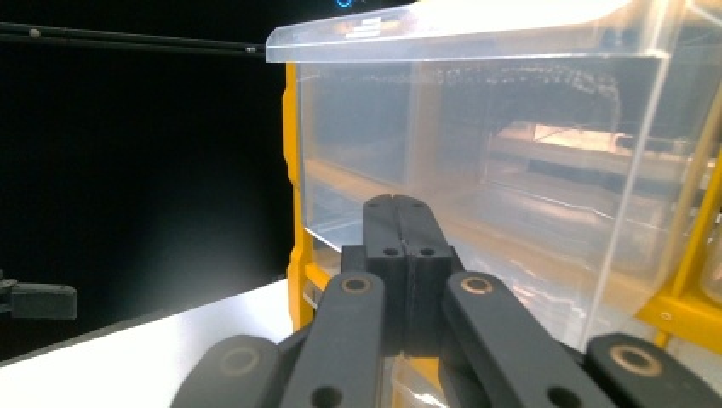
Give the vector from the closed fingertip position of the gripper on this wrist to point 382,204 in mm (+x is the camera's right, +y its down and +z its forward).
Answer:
(-1, -6, 17)

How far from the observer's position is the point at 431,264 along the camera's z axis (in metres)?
0.083

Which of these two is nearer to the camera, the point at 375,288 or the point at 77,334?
the point at 375,288

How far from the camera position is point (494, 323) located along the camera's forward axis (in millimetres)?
60

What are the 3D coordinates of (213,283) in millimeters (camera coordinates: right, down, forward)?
(-519, 283, 1308)

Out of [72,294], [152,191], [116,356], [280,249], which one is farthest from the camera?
[280,249]

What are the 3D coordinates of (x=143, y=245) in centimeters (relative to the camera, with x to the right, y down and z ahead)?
(-65.9, 12.9, 112.1)

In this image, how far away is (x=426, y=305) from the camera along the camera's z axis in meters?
0.084

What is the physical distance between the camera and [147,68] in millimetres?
1009

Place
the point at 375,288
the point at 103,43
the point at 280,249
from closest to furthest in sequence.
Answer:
the point at 375,288, the point at 103,43, the point at 280,249

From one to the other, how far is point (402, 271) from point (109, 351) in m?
0.426

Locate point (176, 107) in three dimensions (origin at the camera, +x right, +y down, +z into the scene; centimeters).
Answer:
(-54.0, -28.1, 108.0)

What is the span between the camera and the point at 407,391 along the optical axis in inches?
9.68

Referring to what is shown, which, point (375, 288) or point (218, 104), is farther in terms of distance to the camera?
point (218, 104)

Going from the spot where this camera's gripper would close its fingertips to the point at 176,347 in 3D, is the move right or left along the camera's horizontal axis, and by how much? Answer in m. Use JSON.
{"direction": "left", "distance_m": 0.204}

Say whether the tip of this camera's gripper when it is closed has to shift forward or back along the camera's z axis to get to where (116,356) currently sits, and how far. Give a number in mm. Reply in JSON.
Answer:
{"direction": "forward", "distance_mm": 263}

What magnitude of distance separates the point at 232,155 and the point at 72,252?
1.700ft

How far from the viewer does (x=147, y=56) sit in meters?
1.003

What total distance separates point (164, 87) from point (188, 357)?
911 millimetres

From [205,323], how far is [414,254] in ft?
1.372

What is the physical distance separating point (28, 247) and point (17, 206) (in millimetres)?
111

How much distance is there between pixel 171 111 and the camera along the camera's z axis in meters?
1.073

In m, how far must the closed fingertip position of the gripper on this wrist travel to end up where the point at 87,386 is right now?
0.382

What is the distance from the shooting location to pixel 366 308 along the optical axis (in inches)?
2.53

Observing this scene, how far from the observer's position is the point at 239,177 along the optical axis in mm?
1266

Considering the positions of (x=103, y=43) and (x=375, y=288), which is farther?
(x=103, y=43)

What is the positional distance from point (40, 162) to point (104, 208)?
18.4 centimetres
